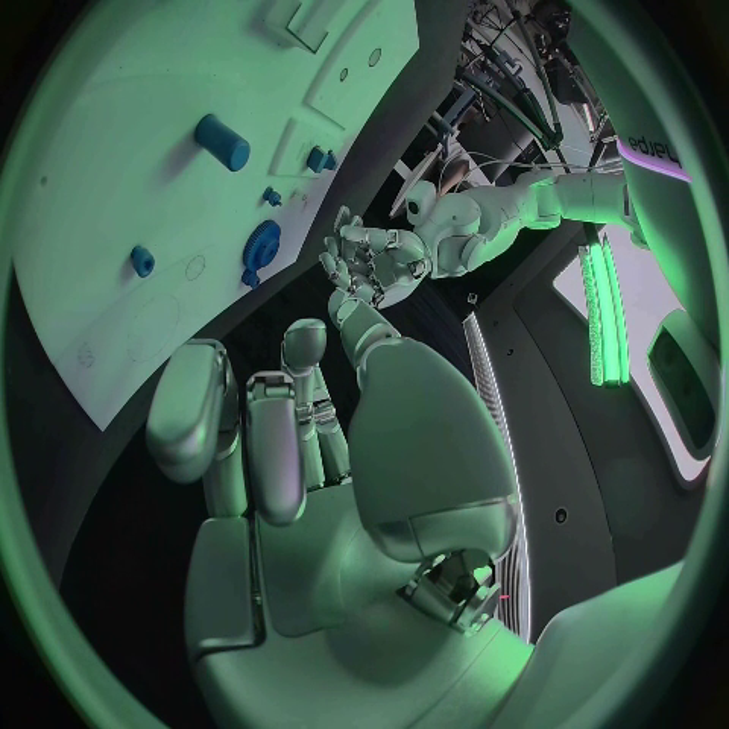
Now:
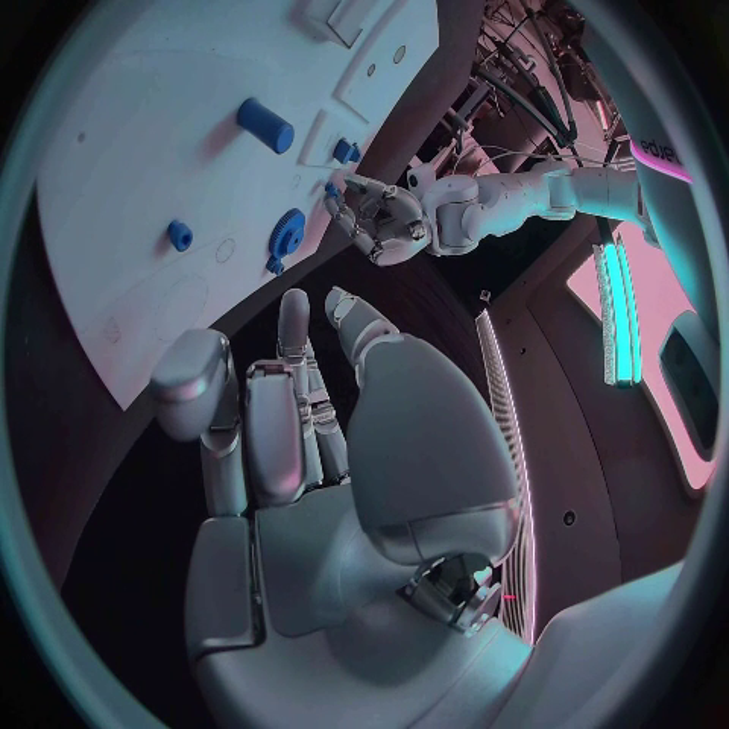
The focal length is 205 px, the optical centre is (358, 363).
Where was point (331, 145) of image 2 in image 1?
[304, 153]
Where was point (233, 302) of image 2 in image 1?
[208, 318]
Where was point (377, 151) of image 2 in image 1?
[356, 157]
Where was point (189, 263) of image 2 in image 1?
[158, 283]
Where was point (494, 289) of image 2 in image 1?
[481, 292]
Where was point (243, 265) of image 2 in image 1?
[216, 280]
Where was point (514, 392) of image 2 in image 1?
[501, 392]
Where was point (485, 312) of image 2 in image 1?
[472, 315]
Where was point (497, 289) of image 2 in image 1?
[484, 292]
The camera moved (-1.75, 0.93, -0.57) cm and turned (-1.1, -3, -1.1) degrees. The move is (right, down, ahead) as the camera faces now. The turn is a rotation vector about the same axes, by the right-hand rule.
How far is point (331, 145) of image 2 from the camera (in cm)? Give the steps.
Match in image 1: (304, 153)
Lens distortion: too large to triangulate
Depth ≈ 18.6 cm
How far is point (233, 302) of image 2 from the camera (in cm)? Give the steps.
Match in image 1: (208, 318)
Lens distortion: too large to triangulate
Depth ≈ 24.2 cm
